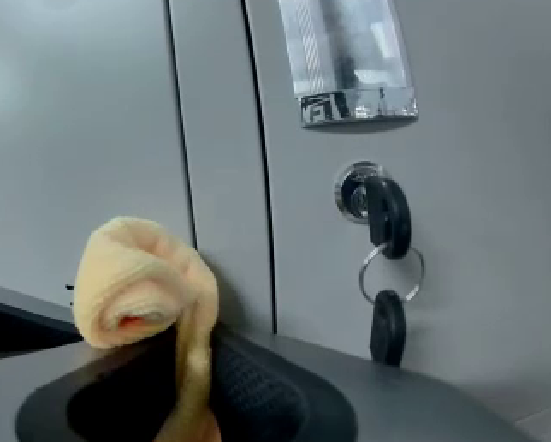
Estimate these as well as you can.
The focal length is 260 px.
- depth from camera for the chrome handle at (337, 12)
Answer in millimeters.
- The depth is 81 mm.
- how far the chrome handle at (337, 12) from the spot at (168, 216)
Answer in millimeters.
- Straight line: 104 mm.
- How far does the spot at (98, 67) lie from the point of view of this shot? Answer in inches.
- Roughly 3.4 in.
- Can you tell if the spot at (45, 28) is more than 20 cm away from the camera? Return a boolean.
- false
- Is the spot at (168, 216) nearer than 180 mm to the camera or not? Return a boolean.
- true
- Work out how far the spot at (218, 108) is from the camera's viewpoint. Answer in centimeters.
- Roughly 9.0 cm from the viewpoint.
